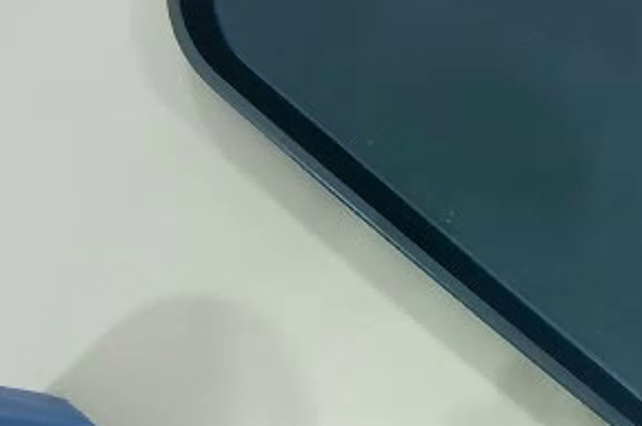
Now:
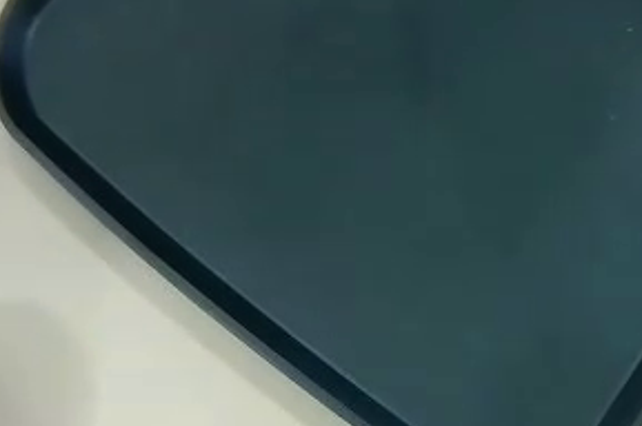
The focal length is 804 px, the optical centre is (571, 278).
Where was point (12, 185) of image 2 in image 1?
[195, 141]
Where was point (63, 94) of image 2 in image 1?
[270, 27]
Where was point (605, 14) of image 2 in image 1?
out of view
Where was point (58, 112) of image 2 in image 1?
[264, 49]
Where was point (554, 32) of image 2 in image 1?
out of view
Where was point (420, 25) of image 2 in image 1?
out of view
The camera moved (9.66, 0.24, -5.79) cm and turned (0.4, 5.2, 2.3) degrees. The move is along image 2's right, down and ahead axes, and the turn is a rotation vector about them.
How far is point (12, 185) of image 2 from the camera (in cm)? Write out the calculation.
In image 1: (195, 141)
Lens distortion: too large to triangulate
Depth ≈ 29.1 cm
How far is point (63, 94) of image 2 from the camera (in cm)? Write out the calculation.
In image 1: (270, 27)
Lens distortion: too large to triangulate
Depth ≈ 30.0 cm
